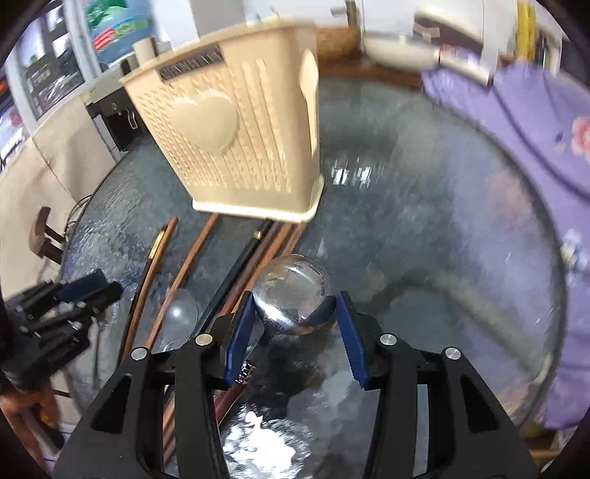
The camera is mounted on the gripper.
For this photo, is the ladle located at 292,293 or point 288,213 closer to the camera? Answer in a sentence.
=> That's the ladle located at 292,293.
From this vantage point, how far off is point 469,180? A rough figure will do. Answer in a sentence.
=> That's 0.21 m.
What's the camera depth reading for point 273,107? A rough figure will do. Answer in a sentence.
=> I'd estimate 0.12 m.
Okay, point 480,179 versus point 486,263: which one's closer to the camera? Answer in a sentence.
=> The nearer one is point 486,263.
